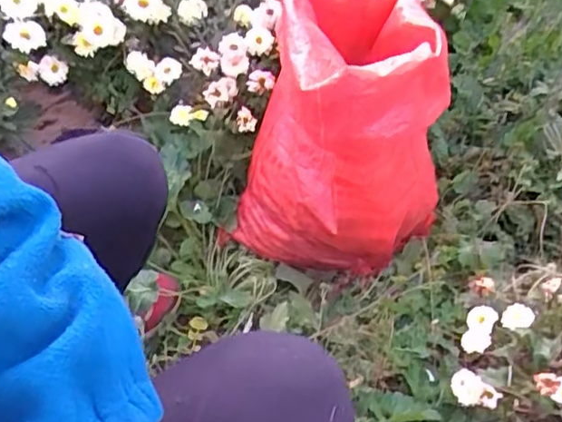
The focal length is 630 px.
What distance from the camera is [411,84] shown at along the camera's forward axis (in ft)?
2.39

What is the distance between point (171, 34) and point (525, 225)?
0.64 metres

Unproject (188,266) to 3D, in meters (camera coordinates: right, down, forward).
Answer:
(-0.149, 0.089, 1.015)

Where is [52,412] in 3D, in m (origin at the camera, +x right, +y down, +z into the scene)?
(-0.101, 0.089, 0.282)

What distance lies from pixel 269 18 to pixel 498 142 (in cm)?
42.3

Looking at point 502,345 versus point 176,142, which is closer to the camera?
point 502,345

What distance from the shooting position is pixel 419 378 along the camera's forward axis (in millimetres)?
798

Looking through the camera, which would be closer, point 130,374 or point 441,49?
point 130,374

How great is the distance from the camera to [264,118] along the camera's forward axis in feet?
3.29

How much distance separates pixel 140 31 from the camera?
1.04 meters

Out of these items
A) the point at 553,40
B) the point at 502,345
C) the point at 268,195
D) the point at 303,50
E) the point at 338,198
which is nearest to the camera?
the point at 502,345

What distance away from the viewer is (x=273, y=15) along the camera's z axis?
0.95 m

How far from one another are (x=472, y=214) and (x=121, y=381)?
766 mm

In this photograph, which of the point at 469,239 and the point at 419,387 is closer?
the point at 419,387

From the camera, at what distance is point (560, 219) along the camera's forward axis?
910mm

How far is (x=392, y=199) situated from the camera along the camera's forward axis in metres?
0.83

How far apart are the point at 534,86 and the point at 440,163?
0.20 m

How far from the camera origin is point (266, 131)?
100.0cm

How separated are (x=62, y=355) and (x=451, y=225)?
788mm

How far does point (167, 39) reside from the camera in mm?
1037

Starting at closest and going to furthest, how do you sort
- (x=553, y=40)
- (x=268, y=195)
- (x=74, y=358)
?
(x=74, y=358) < (x=268, y=195) < (x=553, y=40)

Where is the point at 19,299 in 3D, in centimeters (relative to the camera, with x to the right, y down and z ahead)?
(-12.2, 4.1, 29.9)

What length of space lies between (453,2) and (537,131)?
31.2 cm
